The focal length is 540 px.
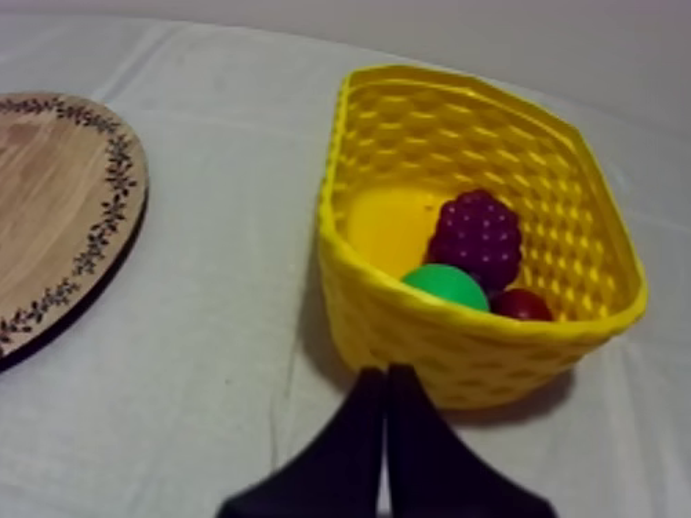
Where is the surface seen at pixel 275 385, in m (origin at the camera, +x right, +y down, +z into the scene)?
(-0.040, 0.069, 0.290)

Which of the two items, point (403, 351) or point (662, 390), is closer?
point (403, 351)

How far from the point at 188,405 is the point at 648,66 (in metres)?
0.63

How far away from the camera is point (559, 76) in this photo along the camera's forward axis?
1.945 ft

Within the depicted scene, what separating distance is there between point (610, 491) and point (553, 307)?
124mm

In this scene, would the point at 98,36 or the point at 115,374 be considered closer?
the point at 115,374

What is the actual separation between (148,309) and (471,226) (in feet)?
0.69

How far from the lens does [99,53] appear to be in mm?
505

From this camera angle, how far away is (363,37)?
1.933 feet

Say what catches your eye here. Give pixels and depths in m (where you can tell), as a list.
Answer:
- green fruit (447, 287)
- small red fruit (520, 303): 0.304 m
- yellow woven basket (482, 351): 0.230 m

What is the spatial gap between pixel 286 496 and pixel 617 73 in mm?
668

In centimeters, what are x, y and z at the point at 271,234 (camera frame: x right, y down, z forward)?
(-5.1, -1.6, 36.6)

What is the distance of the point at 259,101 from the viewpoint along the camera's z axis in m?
0.48

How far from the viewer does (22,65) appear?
474mm

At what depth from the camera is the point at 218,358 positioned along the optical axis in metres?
0.29

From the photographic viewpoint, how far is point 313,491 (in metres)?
0.07

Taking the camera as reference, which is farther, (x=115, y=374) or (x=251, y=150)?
(x=251, y=150)

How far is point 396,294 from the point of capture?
21.3 centimetres
